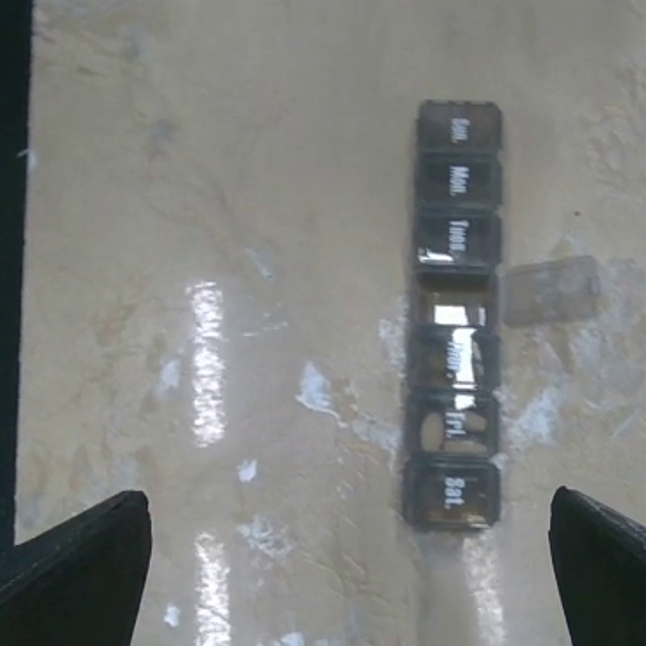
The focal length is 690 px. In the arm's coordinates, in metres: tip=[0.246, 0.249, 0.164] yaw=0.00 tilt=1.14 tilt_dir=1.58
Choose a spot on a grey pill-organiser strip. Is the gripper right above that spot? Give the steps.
Grey pill-organiser strip: at (451, 420)
Where the gripper would land: (364, 557)
Error right in the image ≈ 0.037 m
Error up in the image ≈ 0.055 m
Image right, in the arm's axes = (cos(yaw), sin(yaw)) = (cos(0.00), sin(0.00)) = (1.000, 0.000)
Image up, in the arm's axes = (-sin(yaw), cos(yaw)) = (0.000, 1.000)
Move = error right * image right + error up * image up = 0.037 * (1.000, 0.000) + 0.055 * (0.000, 1.000) = (0.037, 0.055) m
New position = tip + move = (0.246, 0.249) + (0.037, 0.055) = (0.283, 0.304) m
Length of the move = sqrt(0.037^2 + 0.055^2) = 0.066 m
Lined up (within 0.02 m)? 0.066 >= 0.02, so no
